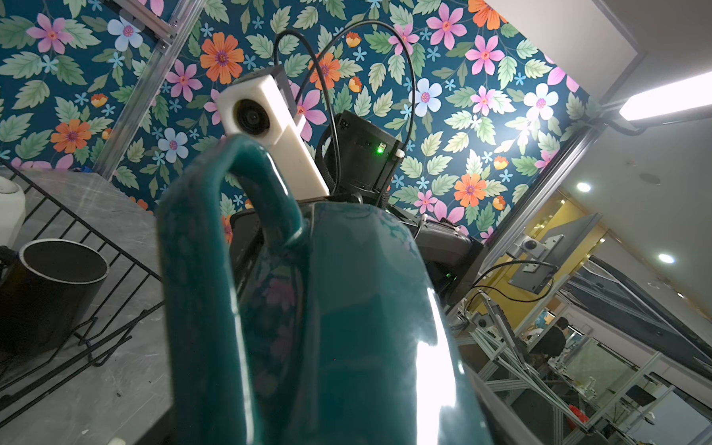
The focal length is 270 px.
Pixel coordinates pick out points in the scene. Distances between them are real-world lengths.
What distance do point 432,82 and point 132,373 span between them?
841mm

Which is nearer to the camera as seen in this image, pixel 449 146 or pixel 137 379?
pixel 137 379

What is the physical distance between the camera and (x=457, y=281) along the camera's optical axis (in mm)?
435

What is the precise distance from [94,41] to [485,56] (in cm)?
90.7

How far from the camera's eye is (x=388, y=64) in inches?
28.27

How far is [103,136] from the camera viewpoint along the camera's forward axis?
2.199ft

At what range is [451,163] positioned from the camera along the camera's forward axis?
0.757 m

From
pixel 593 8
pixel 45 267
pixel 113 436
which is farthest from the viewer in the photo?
pixel 593 8

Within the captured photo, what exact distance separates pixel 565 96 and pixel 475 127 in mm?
234

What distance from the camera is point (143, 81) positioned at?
2.218 feet

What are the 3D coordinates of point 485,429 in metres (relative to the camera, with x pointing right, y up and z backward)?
(0.030, -0.044, -0.062)

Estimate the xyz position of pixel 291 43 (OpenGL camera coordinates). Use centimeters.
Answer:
(-17.3, 44.4, -70.5)

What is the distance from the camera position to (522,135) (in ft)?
2.455

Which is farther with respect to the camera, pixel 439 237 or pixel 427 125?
pixel 427 125

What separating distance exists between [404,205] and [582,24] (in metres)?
0.699

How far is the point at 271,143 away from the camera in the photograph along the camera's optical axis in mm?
165

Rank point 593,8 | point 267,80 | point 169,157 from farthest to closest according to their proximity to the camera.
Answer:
point 593,8, point 169,157, point 267,80

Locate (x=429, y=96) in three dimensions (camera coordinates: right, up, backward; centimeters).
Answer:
(19.2, 31.4, -73.0)

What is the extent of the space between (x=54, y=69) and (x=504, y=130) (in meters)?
1.030

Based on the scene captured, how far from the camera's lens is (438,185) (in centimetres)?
76.5

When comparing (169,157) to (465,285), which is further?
(169,157)

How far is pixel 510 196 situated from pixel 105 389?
0.920 m

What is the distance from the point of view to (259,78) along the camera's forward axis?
148 millimetres
